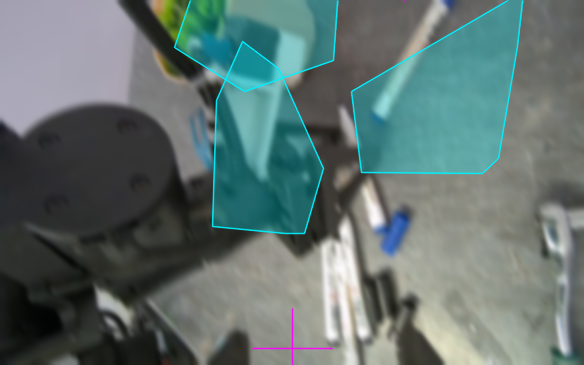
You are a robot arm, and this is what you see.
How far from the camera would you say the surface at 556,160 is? The surface at 556,160 has a depth from the camera of 7.5 inches.
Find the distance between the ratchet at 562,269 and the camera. The scene depth at the ratchet at 562,269 is 7.0 inches.
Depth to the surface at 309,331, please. From the viewpoint of this photo, the surface at 309,331 is 13.5 inches away.
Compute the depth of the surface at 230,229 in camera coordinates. Relative to the camera, the surface at 230,229 sits at a depth of 8.6 inches.
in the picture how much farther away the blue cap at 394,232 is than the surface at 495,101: In this image, the blue cap at 394,232 is behind the surface at 495,101 by roughly 1.9 inches.
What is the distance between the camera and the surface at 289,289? The surface at 289,289 sits 14.3 inches from the camera.
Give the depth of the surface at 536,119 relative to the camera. From the viewpoint of this photo, the surface at 536,119 is 7.8 inches away.
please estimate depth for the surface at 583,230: The surface at 583,230 lies at roughly 7.2 inches from the camera.
